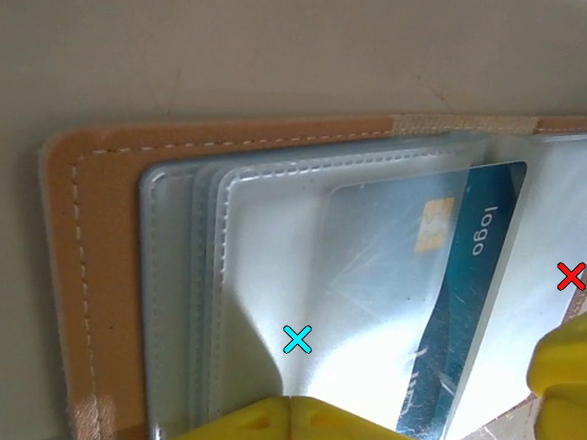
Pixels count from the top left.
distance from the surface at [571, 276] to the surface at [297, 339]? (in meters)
0.108
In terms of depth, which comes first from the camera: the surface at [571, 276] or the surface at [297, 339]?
surface at [297, 339]
